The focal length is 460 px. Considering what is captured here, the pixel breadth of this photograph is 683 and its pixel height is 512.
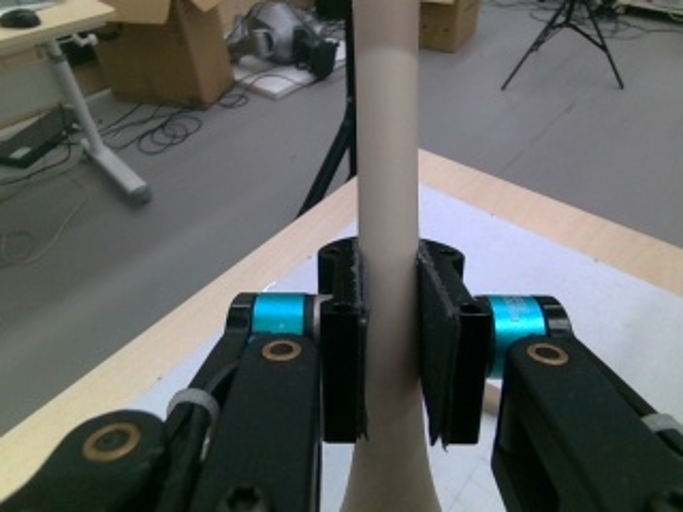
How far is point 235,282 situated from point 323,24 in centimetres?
238.8

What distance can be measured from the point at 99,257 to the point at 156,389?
1.21 meters

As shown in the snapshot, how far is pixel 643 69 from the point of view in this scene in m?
2.33

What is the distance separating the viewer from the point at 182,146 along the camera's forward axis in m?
1.92

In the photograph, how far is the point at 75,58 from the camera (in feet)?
7.02

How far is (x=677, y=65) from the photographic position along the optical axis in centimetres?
235.4

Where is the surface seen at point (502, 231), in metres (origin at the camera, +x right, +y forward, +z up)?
(0.192, 0.553, 0.029)

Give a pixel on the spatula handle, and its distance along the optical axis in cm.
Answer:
[391, 161], 8.6 cm

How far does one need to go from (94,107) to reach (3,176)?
56.7 cm

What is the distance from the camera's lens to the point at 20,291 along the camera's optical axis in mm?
1372

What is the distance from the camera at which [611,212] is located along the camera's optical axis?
5.111 feet

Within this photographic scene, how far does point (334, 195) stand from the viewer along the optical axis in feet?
2.08

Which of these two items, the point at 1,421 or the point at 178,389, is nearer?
the point at 178,389

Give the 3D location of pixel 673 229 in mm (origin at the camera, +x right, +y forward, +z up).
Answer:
(1077, 1491, 86)

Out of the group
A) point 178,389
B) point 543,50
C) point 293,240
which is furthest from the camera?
point 543,50

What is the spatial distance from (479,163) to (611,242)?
1294mm

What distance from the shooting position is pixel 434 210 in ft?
1.92

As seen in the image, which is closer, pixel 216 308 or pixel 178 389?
pixel 178 389
